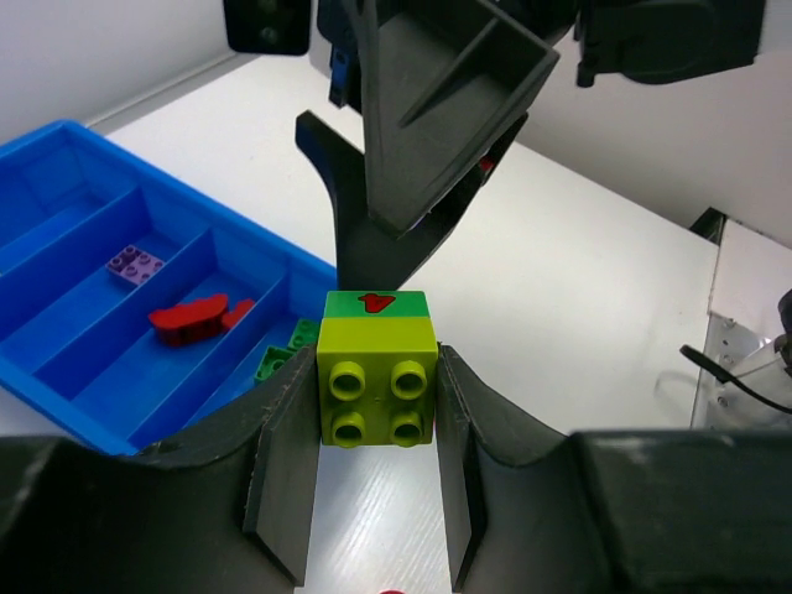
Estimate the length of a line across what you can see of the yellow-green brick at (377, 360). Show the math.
True size ≈ 3.6 cm
Edge pixels: (376, 315), (379, 444)
Size in pixels = √((379 − 376)² + (444 − 315)²) = 129 px
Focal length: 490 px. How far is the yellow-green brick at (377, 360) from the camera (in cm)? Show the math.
Depth = focal length × true size ÷ size in pixels = 490 × 3.6 ÷ 129 = 13.7 cm
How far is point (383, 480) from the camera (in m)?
0.383
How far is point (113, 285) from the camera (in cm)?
43.2
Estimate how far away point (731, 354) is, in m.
0.531
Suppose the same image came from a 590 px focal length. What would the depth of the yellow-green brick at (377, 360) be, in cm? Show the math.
Depth = focal length × true size ÷ size in pixels = 590 × 3.6 ÷ 129 = 16.5 cm
